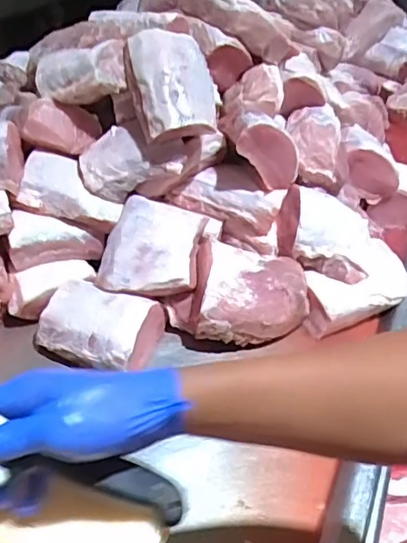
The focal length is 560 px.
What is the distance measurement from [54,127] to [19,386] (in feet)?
1.913

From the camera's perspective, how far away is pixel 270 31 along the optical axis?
0.933m

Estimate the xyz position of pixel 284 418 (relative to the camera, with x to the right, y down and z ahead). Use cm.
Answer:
(5.5, 9.8, 37.4)

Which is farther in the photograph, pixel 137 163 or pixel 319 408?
pixel 137 163

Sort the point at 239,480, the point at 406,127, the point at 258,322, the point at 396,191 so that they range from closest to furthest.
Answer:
the point at 239,480 → the point at 258,322 → the point at 396,191 → the point at 406,127

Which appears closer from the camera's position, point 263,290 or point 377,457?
point 377,457

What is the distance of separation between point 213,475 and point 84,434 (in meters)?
0.321

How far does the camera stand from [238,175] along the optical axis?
2.898 feet

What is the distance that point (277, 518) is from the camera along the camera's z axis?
23.91 inches

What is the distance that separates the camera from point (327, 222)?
830mm

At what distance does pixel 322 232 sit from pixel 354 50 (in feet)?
2.735

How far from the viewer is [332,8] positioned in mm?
1288

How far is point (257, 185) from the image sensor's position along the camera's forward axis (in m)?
0.858

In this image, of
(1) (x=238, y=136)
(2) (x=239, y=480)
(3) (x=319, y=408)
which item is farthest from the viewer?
(1) (x=238, y=136)

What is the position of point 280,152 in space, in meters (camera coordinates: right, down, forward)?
(0.112, -0.173, 0.818)

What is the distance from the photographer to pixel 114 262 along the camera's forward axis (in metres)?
0.797

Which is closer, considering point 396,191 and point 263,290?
point 263,290

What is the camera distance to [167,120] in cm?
77.3

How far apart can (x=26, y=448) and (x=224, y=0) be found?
800mm

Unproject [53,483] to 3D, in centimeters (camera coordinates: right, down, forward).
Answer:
(-10.2, 14.4, 37.7)

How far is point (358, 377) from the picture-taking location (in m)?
0.377

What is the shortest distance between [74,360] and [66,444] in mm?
403

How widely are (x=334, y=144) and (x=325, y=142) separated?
0.017 meters
